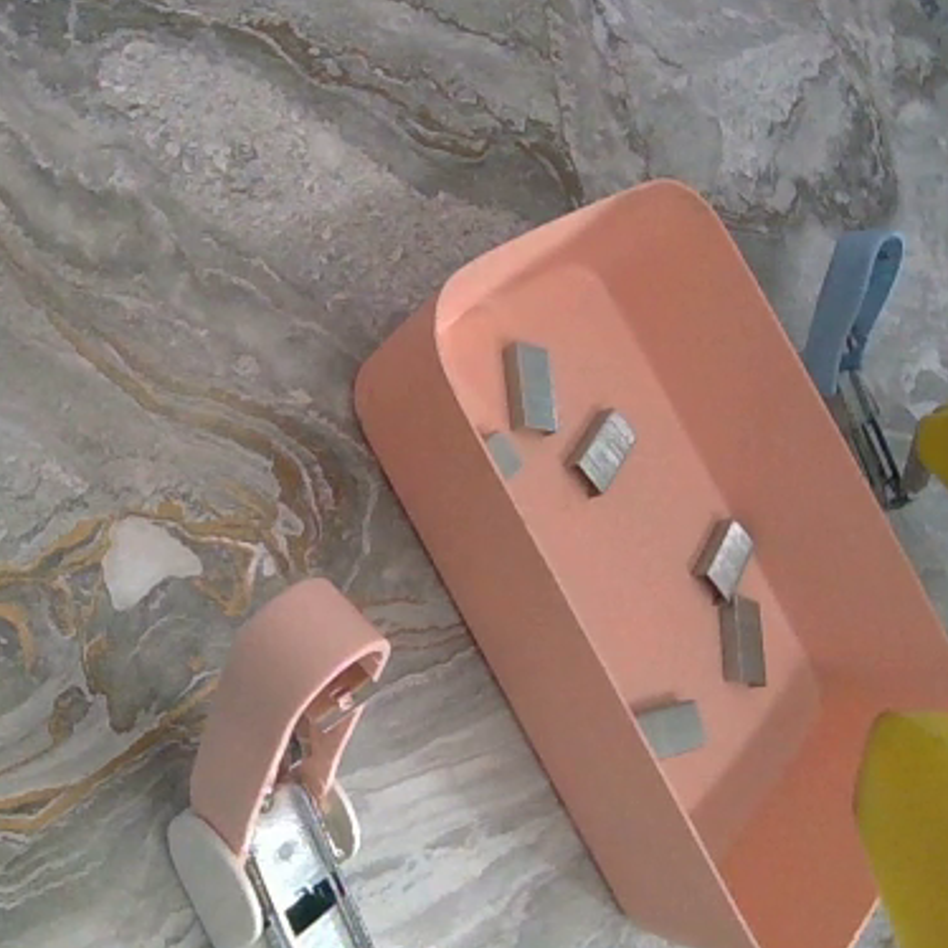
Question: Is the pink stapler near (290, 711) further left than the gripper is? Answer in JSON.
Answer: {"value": true}

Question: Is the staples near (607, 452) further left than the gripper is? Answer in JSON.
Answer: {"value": false}

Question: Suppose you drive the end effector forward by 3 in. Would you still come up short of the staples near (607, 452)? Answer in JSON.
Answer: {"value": true}

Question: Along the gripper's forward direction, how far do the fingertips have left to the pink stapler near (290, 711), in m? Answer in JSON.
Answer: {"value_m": 0.043}

